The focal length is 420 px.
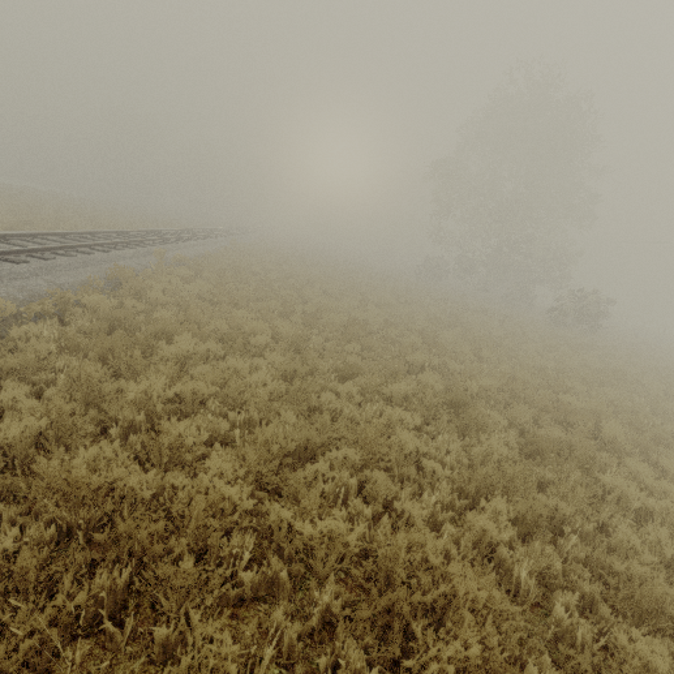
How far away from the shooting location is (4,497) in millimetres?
4284

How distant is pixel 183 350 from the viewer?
7.65m

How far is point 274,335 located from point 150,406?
4.72m

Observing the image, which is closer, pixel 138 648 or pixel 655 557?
pixel 138 648

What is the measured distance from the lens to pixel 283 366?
788 cm

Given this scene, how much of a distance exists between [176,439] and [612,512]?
19.7 ft

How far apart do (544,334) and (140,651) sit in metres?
22.8

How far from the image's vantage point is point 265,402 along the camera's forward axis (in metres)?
6.63

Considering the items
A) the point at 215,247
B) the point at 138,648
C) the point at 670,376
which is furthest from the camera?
the point at 215,247

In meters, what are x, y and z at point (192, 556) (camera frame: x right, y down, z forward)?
(-1.20, 1.83, 3.61)

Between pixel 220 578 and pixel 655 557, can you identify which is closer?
pixel 220 578

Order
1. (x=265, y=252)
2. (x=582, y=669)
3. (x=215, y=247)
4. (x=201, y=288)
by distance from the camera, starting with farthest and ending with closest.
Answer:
(x=265, y=252) > (x=215, y=247) > (x=201, y=288) > (x=582, y=669)

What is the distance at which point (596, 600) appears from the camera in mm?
4262

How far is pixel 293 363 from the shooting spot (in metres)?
7.92

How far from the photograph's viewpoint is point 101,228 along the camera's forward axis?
2206 cm

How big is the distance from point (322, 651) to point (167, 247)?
1932cm

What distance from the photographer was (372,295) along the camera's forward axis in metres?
20.5

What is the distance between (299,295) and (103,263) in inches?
253

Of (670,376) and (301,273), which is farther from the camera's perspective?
(301,273)

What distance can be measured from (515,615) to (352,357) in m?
6.11
